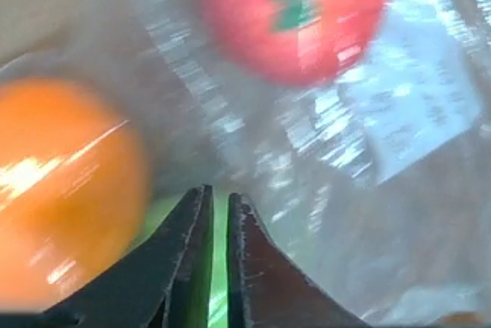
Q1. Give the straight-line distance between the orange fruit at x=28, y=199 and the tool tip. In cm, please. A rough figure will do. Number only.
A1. 7

